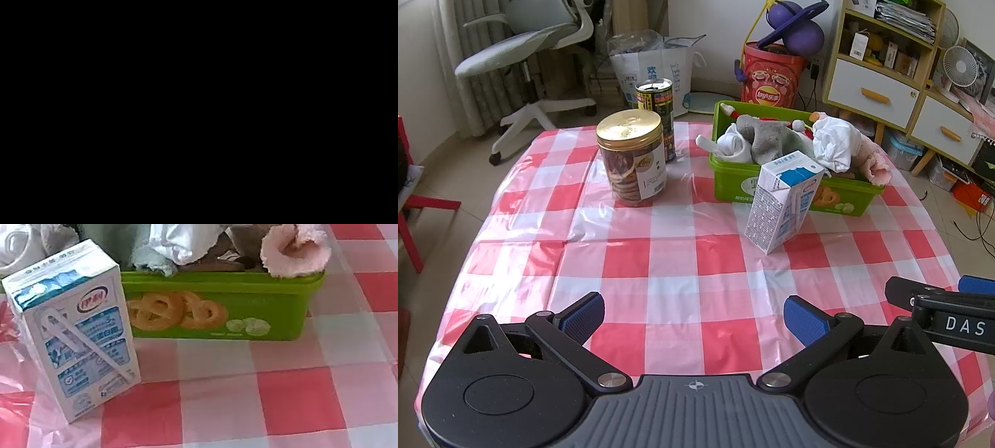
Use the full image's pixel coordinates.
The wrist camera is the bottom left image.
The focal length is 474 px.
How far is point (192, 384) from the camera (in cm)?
33.2
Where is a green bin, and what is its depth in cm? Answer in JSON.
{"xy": [220, 309], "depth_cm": 33.4}
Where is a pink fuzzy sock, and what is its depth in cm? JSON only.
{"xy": [296, 240], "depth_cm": 30.8}
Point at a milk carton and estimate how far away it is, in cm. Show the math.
Pixel: (81, 328)
Edge pixels: (30, 353), (127, 308)
Size in the image = √((127 - 30)² + (353 - 308)²) = 107 px
Physical size ≈ 6.4 cm
Depth = focal length × physical size / size in the image = 474 × 6.4 / 107 = 28.4 cm
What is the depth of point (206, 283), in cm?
30.8
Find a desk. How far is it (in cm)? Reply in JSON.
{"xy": [201, 442], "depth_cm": 30.0}
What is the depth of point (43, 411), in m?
0.323
